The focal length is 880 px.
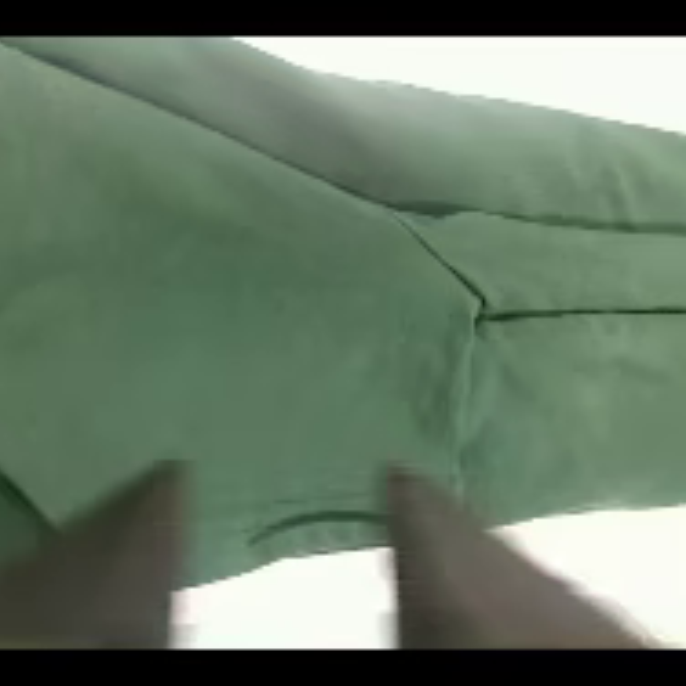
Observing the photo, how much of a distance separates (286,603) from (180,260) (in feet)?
0.412

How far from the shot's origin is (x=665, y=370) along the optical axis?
413 mm

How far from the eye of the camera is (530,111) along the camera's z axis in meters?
0.376

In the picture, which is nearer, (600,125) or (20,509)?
(20,509)

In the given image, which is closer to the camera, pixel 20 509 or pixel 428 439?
pixel 20 509

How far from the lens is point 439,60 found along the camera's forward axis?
35.9 centimetres

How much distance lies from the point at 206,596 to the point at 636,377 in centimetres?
22.1

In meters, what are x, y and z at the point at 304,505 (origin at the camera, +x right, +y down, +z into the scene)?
(-0.014, 0.058, 0.313)

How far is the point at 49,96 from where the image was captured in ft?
0.890

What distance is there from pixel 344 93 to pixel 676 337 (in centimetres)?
20.0

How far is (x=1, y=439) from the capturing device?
10.31 inches

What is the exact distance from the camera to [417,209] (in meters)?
0.349

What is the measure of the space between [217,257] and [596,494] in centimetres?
20.0

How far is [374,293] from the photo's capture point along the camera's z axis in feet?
1.073

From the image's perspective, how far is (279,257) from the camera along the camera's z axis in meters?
0.309

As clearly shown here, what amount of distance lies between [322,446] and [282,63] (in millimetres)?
140

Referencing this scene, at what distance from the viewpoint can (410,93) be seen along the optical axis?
34.8 centimetres

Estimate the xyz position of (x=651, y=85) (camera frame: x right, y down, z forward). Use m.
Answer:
(0.144, -0.121, 0.420)

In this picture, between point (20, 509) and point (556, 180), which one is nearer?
point (20, 509)

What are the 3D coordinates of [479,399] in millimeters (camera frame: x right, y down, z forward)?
(55, 23, 355)

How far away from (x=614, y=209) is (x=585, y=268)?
36 millimetres
